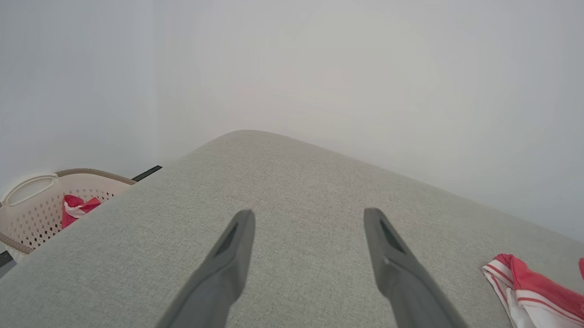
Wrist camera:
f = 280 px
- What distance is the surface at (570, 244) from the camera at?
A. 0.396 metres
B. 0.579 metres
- A
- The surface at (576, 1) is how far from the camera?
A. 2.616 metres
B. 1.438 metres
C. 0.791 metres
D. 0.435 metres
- D
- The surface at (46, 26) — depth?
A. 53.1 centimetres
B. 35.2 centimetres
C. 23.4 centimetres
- A
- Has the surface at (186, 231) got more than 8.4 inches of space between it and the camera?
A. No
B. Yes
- B
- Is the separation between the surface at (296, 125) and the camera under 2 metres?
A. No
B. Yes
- B
